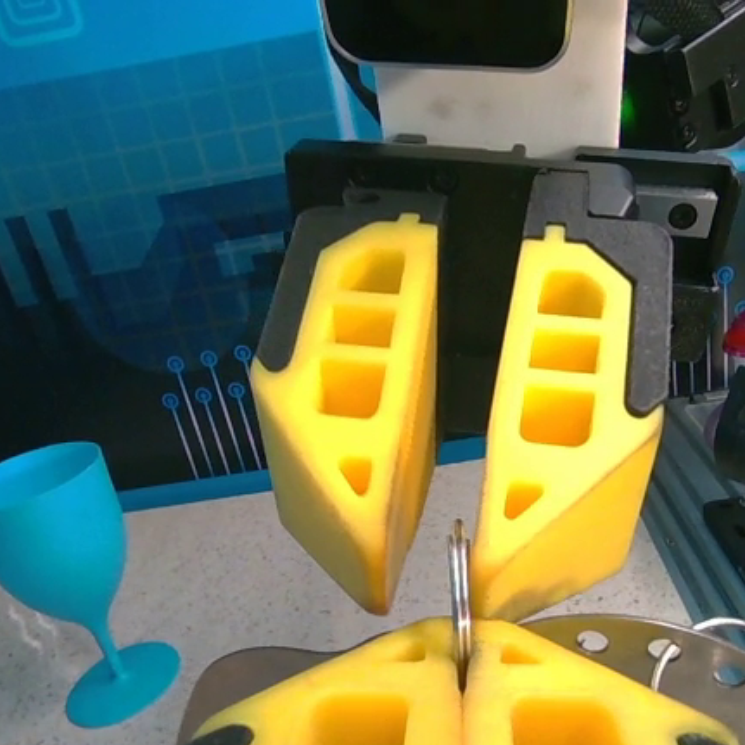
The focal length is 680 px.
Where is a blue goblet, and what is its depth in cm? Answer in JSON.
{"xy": [42, 517], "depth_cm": 36.7}
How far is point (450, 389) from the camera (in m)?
0.162
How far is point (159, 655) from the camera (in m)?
0.475
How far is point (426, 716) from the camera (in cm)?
6.7
